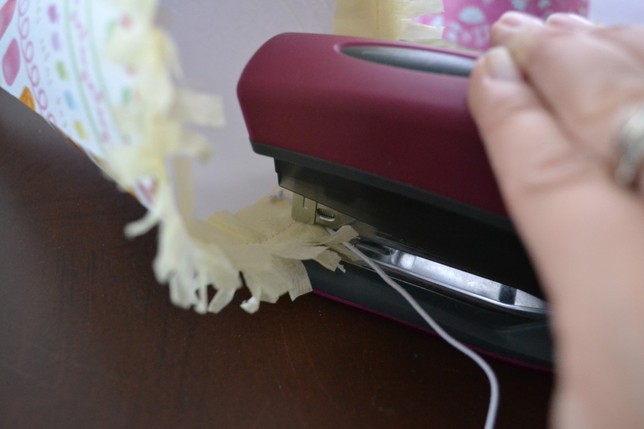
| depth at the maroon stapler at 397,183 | 17 centimeters |
